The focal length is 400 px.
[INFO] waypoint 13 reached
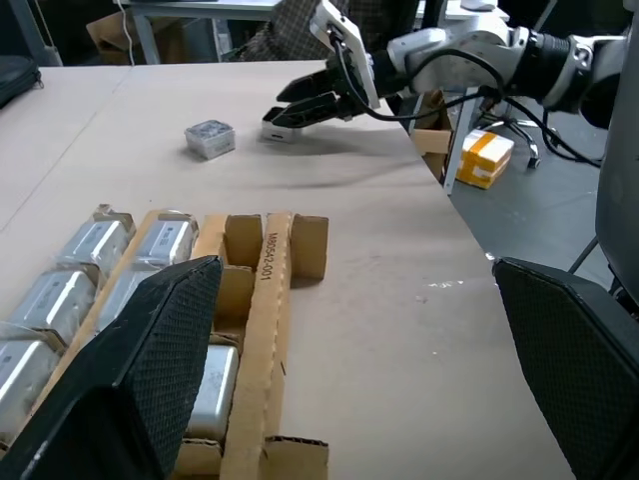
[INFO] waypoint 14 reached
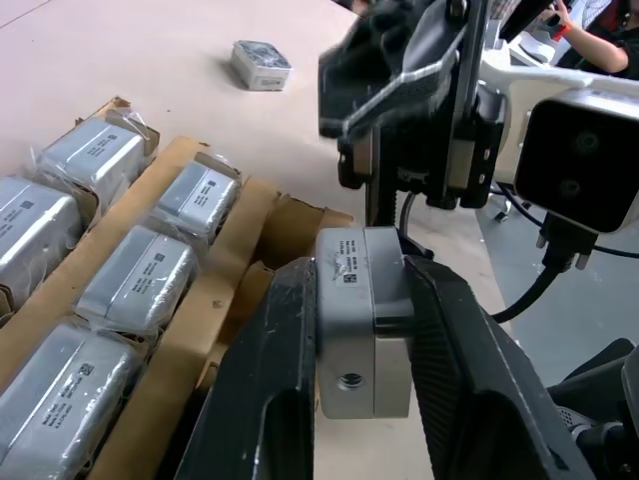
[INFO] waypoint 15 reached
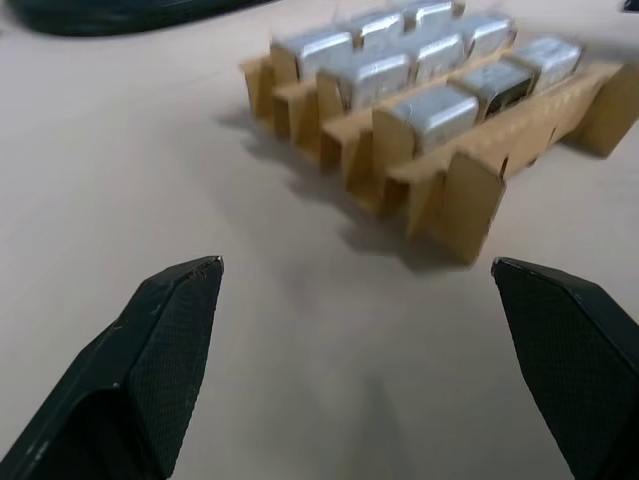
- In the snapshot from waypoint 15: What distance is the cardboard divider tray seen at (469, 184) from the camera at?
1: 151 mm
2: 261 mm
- 1
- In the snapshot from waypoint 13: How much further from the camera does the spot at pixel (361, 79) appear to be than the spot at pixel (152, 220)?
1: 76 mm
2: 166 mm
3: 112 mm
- 3
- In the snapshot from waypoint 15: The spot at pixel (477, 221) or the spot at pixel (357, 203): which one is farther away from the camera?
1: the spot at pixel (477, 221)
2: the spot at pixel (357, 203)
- 2
